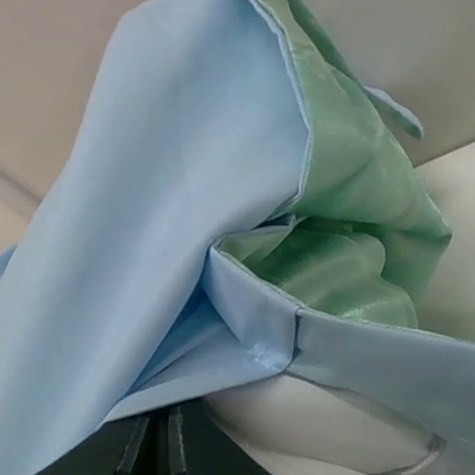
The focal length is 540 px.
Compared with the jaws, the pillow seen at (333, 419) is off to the right.
